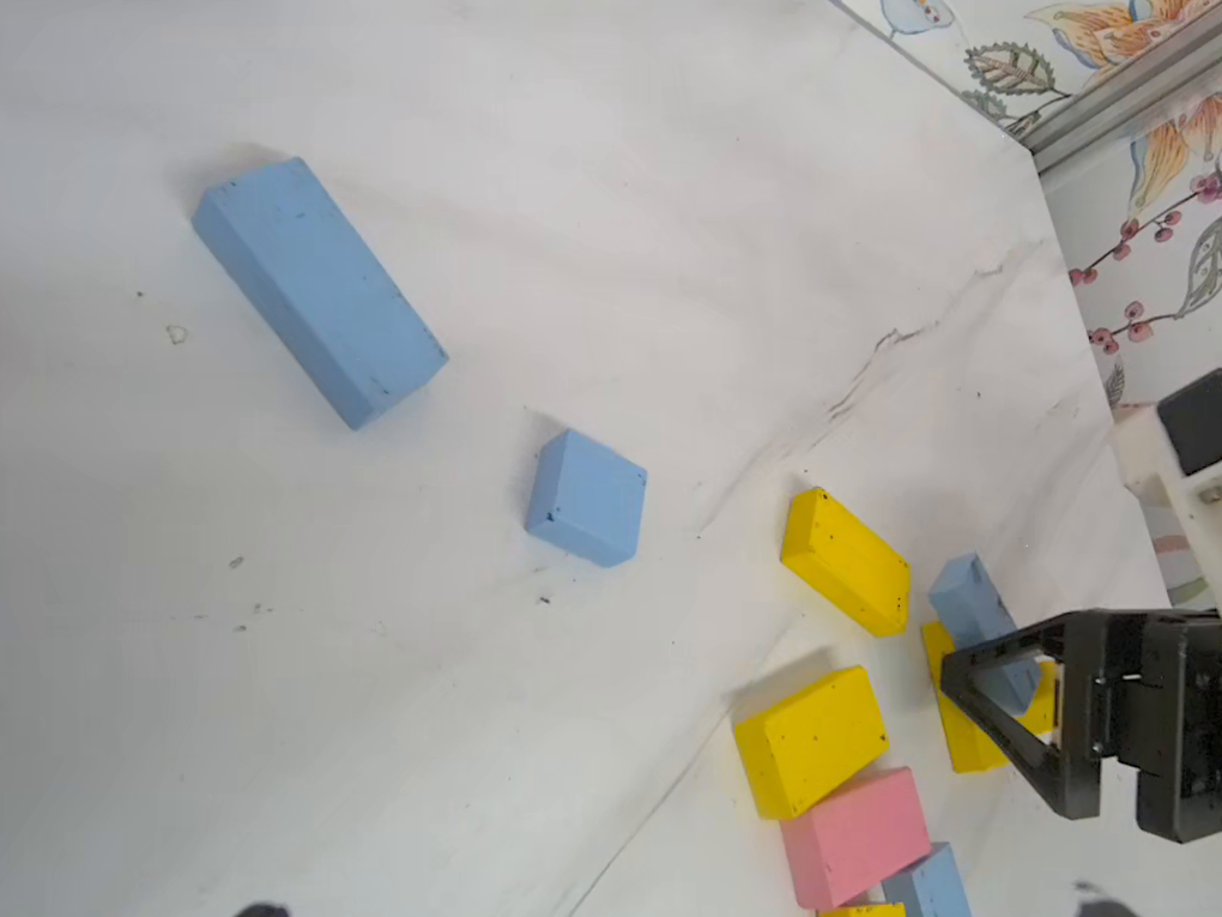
1. Pulling a blind down over this picture from the top, which disappears first: the blue block at (x=270, y=223) or the yellow block at (x=836, y=553)?
the blue block
2. Hauling the yellow block at (x=836, y=553) over to the blue block at (x=270, y=223), which side of the yellow block at (x=836, y=553) is the leading side, right or left?
left
3. If the image were flipped horizontally, which would be further left, the yellow block at (x=836, y=553) or the blue block at (x=270, y=223)?
the yellow block
